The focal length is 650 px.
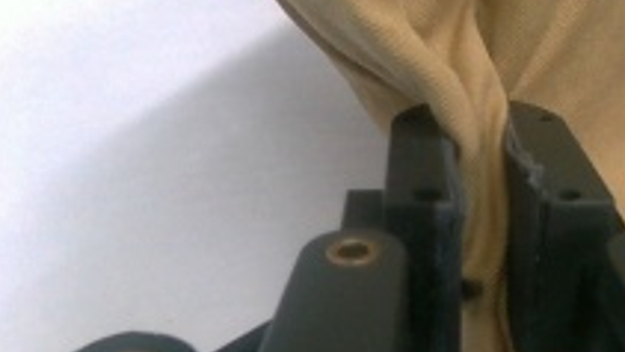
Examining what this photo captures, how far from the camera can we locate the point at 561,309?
0.259 ft

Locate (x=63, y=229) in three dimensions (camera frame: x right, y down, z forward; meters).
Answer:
(-0.054, 0.012, 0.154)

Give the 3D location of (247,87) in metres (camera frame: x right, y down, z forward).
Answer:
(-0.016, -0.023, 0.176)

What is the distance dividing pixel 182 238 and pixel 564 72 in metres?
0.09

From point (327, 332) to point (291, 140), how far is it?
109 mm

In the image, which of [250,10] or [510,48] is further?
[250,10]

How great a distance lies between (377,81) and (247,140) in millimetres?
68

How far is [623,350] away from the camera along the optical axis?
0.07 metres

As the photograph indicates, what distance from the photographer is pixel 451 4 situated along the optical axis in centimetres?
10.1

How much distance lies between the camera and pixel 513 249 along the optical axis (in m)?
0.09

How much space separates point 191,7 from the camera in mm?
188

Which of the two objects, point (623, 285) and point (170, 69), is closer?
point (623, 285)

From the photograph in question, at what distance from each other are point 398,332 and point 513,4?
64mm

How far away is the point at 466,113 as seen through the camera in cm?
9.4

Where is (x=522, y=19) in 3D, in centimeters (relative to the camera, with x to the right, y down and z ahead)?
(3.4, -2.6, 10.2)

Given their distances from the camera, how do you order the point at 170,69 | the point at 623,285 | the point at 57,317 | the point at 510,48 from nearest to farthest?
the point at 623,285 → the point at 510,48 → the point at 57,317 → the point at 170,69

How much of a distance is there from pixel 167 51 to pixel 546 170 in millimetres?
123

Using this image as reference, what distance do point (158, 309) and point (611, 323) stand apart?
103 mm

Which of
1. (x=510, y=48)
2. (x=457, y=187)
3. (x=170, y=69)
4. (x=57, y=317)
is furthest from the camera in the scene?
(x=170, y=69)

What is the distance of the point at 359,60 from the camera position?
0.345ft

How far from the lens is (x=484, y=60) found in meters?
0.10

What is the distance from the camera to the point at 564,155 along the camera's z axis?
8.6 cm
